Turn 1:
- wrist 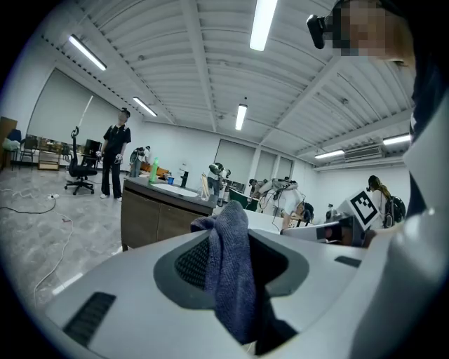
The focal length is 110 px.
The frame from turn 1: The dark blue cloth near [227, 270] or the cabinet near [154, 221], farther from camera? cabinet
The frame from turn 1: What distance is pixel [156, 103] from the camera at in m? 2.73
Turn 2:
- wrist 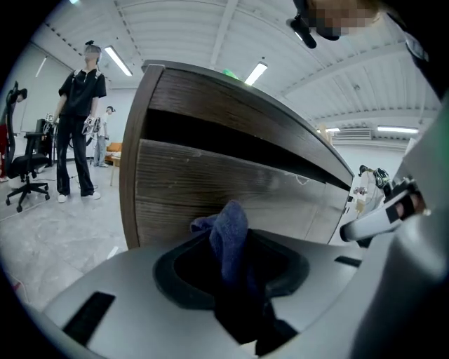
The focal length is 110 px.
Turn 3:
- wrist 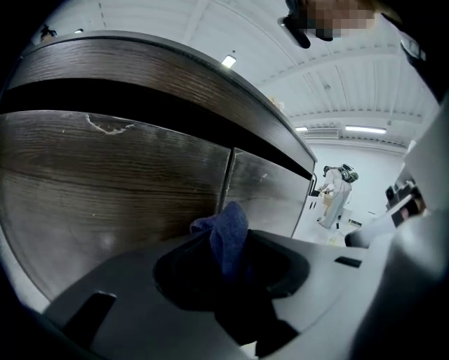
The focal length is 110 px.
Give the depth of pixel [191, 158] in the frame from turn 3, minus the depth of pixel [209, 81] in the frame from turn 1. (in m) -1.72
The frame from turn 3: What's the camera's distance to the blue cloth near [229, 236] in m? 0.08
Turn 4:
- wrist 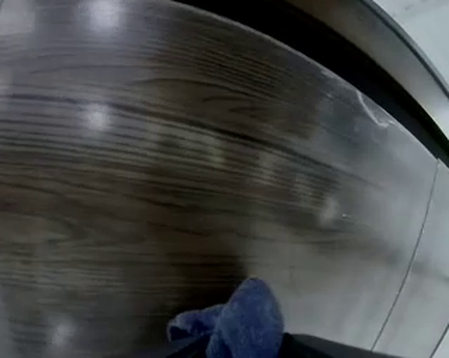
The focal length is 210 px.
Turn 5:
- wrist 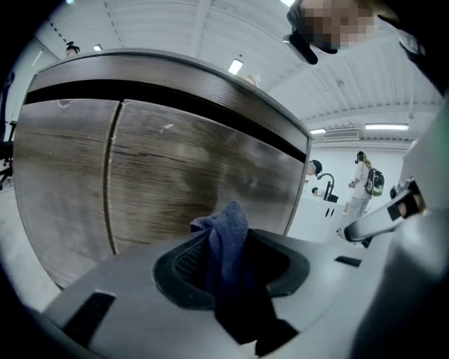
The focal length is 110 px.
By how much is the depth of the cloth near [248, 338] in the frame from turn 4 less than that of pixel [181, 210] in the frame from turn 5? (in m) 0.07
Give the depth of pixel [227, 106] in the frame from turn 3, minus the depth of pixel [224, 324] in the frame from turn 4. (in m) 0.03
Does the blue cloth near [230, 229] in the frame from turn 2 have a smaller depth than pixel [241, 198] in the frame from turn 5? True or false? true
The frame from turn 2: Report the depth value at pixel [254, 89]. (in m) 0.11
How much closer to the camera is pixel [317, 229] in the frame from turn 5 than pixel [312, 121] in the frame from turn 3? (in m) 1.74
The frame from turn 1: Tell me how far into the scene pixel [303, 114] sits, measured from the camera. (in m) 1.96
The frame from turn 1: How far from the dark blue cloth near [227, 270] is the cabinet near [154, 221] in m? 0.87
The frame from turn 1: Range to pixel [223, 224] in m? 0.09
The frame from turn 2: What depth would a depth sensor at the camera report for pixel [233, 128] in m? 0.11
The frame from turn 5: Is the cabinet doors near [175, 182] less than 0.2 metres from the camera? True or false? true
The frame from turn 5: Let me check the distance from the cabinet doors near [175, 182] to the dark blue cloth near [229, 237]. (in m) 0.10
